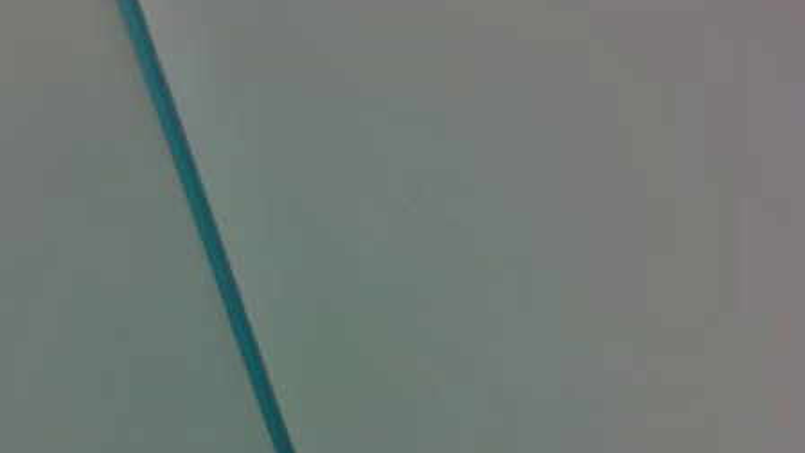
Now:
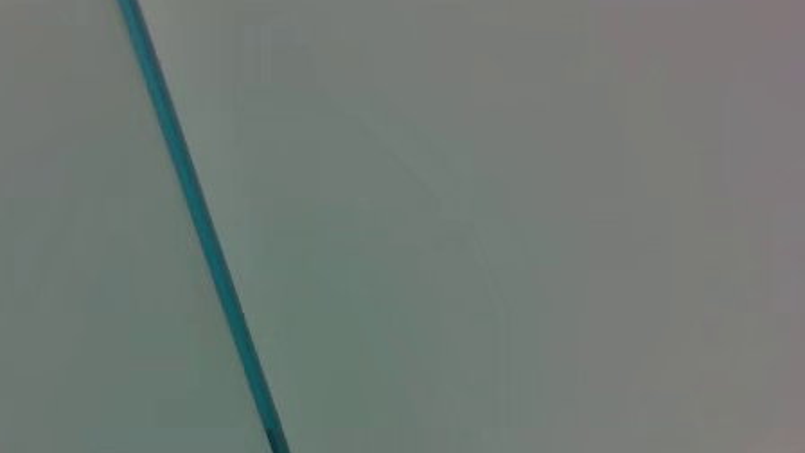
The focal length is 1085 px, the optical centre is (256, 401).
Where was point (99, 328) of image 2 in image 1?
[54, 250]
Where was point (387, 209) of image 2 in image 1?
[353, 124]
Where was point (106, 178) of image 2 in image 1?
[58, 91]
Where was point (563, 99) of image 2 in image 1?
[535, 7]
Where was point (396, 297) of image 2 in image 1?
[363, 217]
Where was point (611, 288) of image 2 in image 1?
[586, 206]
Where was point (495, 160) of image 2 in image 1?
[465, 72]
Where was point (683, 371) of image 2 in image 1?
[659, 292]
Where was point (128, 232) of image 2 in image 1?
[82, 149]
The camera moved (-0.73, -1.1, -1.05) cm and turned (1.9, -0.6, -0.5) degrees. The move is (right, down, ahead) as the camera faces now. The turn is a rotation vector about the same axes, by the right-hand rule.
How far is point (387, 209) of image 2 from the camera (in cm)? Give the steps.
Match in image 1: (353, 124)
Lens distortion: small
Corrected for the turn = (353, 124) rotated by (-1.9, 0.6, 0.5) degrees = (366, 163)
Disparity in y = 163 − 209 = -46 px
Pixels from centre = 163 − 401 = -238 px
Depth = (focal length × move down − pixels from centre × move ahead) ÷ disparity = (1085 × (-1.1) − (-238) × (-1.05)) ÷ (-46) = (-1193.5 − 249.9) ÷ (-46) = -1443.4 ÷ (-46) = 31.4 cm
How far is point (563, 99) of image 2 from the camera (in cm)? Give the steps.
Match in image 1: (535, 7)
Lens distortion: small
Corrected for the turn = (535, 7) rotated by (-1.9, 0.6, 0.5) degrees = (547, 49)
Disparity in y = 49 − 99 = -50 px
Pixels from centre = 49 − 401 = -352 px
Depth = (focal length × move down − pixels from centre × move ahead) ÷ disparity = (1085 × (-1.1) − (-352) × (-1.05)) ÷ (-50) = (-1193.5 − 369.6) ÷ (-50) = -1563.1 ÷ (-50) = 31.3 cm
